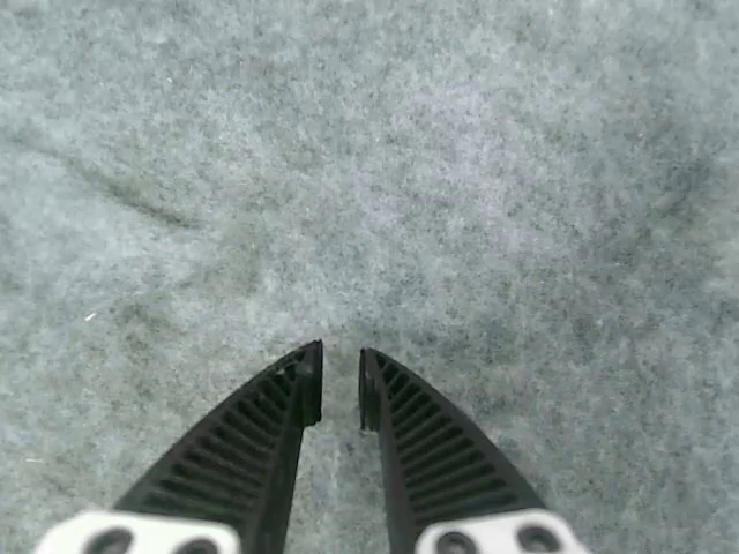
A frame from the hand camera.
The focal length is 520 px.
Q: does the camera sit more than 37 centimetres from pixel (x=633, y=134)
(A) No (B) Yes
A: A
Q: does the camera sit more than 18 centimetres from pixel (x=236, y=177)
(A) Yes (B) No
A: B
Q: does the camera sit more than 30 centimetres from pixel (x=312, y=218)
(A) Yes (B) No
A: B
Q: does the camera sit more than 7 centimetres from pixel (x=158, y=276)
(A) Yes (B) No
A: A
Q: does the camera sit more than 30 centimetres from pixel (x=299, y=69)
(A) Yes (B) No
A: B
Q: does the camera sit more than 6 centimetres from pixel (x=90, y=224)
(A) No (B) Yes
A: B
